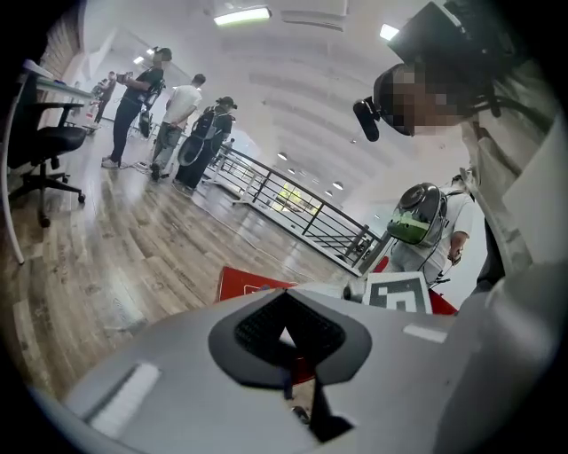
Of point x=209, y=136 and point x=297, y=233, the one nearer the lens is point x=209, y=136.
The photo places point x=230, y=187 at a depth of 325cm.
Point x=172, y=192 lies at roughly 146cm from the camera.
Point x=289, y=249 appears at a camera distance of 217cm.
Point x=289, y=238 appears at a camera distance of 270cm.
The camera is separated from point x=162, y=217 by 98cm.
